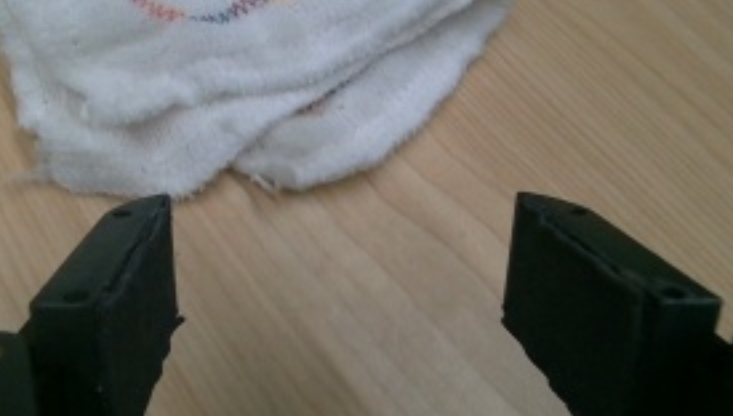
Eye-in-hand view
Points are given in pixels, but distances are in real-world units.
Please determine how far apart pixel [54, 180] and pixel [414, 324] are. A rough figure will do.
4 inches

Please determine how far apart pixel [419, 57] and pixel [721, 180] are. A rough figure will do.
4 inches

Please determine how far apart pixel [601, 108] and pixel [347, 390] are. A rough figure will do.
5 inches

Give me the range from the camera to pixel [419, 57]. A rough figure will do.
7 inches

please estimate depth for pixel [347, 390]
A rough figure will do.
5 inches

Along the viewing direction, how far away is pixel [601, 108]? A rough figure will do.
8 inches

